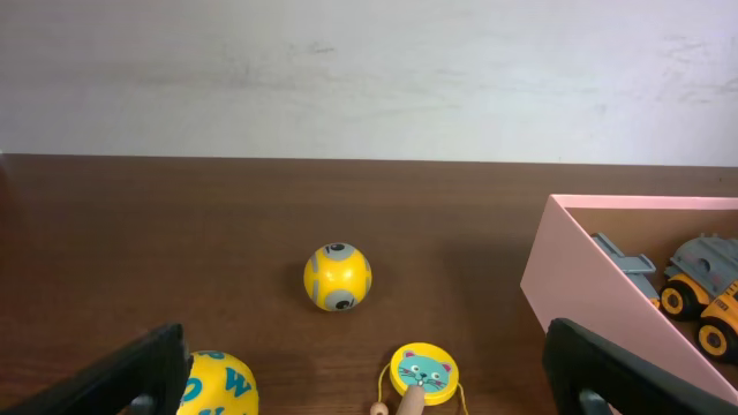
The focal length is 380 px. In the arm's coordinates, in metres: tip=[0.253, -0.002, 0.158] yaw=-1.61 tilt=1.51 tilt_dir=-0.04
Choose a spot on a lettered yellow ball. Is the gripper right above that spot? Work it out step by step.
Lettered yellow ball: at (221, 393)
Spot straight below the gripper: below the picture
Error right in the picture ≈ -0.073 m
Error up in the picture ≈ 0.056 m
Picture right, in the arm's axes = (cos(yaw), sin(yaw)) = (cos(-1.61), sin(-1.61)) = (-0.039, -0.999)
Picture up, in the arm's axes = (-sin(yaw), cos(yaw)) = (0.999, -0.039)
Move = error right × picture right + error up × picture up = -0.073 × (-0.039, -0.999) + 0.056 × (0.999, -0.039) = (0.059, 0.071) m
Target = tip + move = (0.253, -0.002) + (0.059, 0.071) = (0.312, 0.069) m
Distance to move = √(0.059² + 0.071²) = 0.092 m
Lined up (within 0.02 m)? 0.092 ≥ 0.02, so no
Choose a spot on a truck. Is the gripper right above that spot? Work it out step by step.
Truck: at (698, 294)
Spot straight below the gripper: below the picture
Error right in the picture ≈ 0.283 m
Error up in the picture ≈ 0.170 m
Picture right, in the arm's axes = (cos(yaw), sin(yaw)) = (cos(-1.61), sin(-1.61)) = (-0.039, -0.999)
Picture up, in the arm's axes = (-sin(yaw), cos(yaw)) = (0.999, -0.039)
Move = error right × picture right + error up × picture up = 0.283 × (-0.039, -0.999) + 0.170 × (0.999, -0.039) = (0.159, -0.289) m
Target = tip + move = (0.253, -0.002) + (0.159, -0.289) = (0.412, -0.291) m
Distance to move = √(0.159² + (-0.289)²) = 0.330 m
Lined up (within 0.02 m)? 0.330 ≥ 0.02, so no
